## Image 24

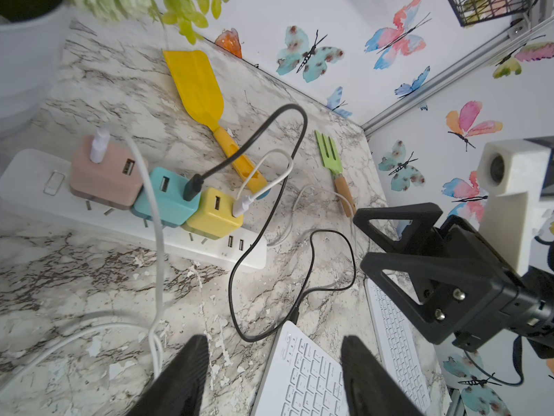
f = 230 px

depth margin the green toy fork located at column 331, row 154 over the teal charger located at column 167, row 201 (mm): 359
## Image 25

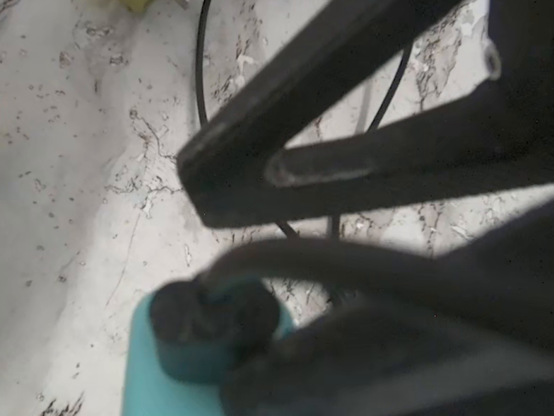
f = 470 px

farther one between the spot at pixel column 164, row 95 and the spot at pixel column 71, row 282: spot at pixel column 164, row 95
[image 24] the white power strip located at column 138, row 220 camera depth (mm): 196
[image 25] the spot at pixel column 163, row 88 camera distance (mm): 204
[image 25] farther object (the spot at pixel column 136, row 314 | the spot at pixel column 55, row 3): spot at pixel column 55, row 3
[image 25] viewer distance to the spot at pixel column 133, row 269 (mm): 185
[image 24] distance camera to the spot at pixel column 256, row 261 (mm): 268
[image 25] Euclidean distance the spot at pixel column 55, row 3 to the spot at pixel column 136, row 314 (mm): 173
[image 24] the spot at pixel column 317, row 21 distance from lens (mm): 429
